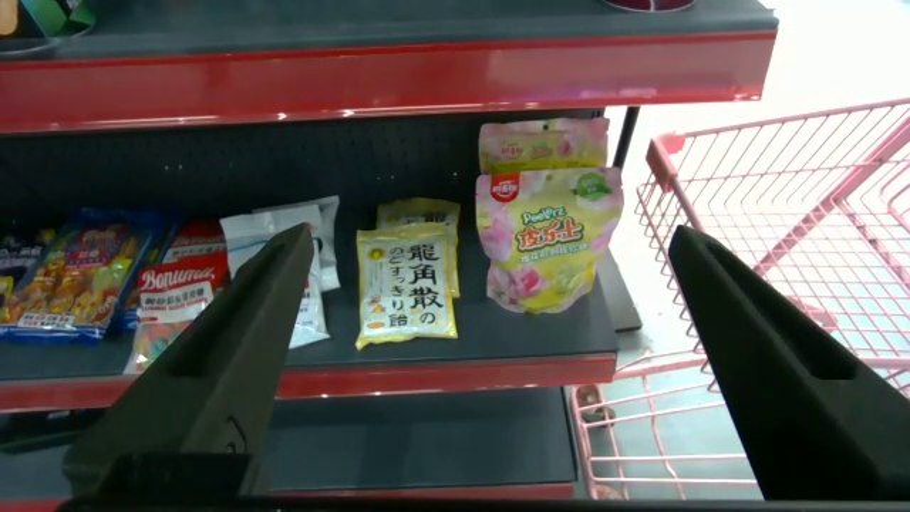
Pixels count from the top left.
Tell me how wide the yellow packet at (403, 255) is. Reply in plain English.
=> Probably around 121 millimetres.
